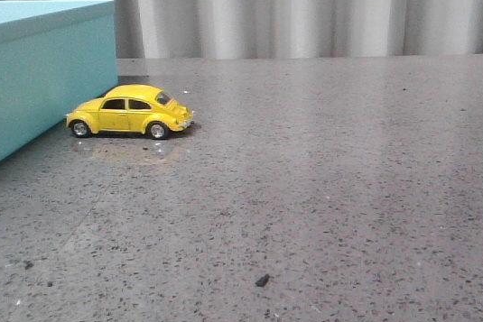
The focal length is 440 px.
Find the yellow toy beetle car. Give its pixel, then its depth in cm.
(148, 109), 37.9 cm
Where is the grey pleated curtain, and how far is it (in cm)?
(168, 3), 71.6 cm
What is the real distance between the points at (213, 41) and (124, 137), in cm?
39.8
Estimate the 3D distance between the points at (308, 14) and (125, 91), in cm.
39.9
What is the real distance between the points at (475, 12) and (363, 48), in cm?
18.0
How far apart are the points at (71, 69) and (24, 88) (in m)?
0.087
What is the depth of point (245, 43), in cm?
73.4
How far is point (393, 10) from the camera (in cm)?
70.0
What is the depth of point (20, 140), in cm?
36.1
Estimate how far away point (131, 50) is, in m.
0.816
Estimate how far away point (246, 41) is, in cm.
73.6
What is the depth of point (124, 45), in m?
0.798
